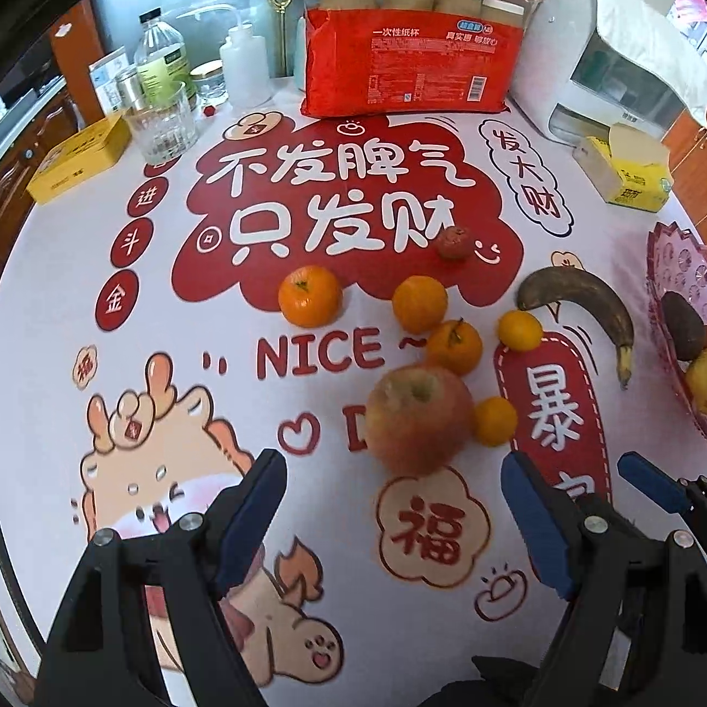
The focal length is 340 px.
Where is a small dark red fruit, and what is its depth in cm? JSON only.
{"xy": [452, 243], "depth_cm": 25.7}
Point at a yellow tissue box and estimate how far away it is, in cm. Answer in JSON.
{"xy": [632, 172], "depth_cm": 30.3}
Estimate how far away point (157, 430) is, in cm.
20.5
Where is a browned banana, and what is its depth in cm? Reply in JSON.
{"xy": [589, 303], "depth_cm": 26.7}
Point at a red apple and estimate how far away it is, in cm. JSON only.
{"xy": [419, 418], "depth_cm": 17.6}
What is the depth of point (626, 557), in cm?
5.7
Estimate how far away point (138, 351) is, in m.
0.22
